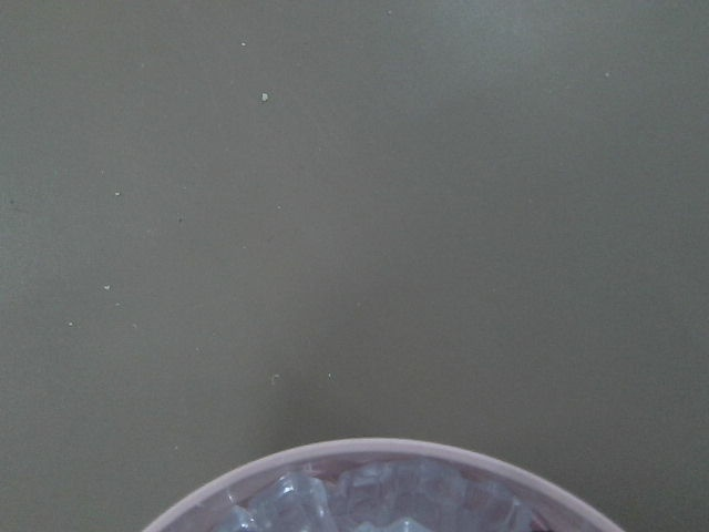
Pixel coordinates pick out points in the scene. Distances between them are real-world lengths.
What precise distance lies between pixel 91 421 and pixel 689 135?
324 millimetres

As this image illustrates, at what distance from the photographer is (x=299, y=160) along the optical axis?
266 millimetres

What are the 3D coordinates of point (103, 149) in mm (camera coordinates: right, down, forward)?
(-135, -64, 276)

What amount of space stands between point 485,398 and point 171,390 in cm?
14.9

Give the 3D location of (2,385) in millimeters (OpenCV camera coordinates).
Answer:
(-175, 58, 255)

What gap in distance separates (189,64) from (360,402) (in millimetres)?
202

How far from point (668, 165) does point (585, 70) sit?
2.50 inches

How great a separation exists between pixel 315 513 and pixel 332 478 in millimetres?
14

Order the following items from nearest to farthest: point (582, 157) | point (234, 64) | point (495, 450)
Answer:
1. point (495, 450)
2. point (582, 157)
3. point (234, 64)

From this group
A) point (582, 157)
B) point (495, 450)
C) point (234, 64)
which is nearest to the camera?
point (495, 450)

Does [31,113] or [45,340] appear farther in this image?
[31,113]

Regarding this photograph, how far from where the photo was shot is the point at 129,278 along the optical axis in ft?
0.857

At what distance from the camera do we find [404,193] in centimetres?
25.9

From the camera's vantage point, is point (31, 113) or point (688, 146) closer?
point (688, 146)

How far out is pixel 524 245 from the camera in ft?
0.818

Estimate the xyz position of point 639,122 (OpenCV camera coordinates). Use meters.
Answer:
(0.142, -0.073, 0.257)

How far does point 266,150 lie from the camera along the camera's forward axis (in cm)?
26.9

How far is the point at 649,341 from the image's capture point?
0.237 metres

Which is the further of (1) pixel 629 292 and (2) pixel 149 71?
(2) pixel 149 71

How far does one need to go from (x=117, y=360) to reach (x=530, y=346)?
199 mm

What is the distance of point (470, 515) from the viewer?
0.565 ft

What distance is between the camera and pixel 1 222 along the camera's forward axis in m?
0.272

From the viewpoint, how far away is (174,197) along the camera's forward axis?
267 millimetres
